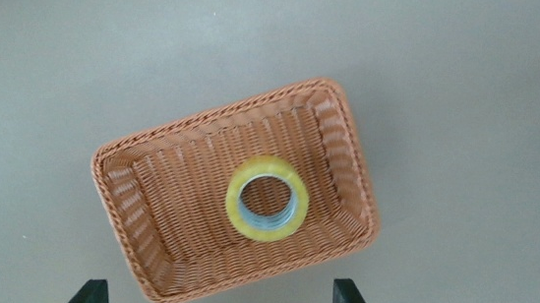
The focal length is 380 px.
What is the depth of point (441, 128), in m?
0.557
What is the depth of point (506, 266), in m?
0.597
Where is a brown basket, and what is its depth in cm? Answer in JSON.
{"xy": [162, 176], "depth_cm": 55.4}
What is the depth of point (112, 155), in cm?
50.2
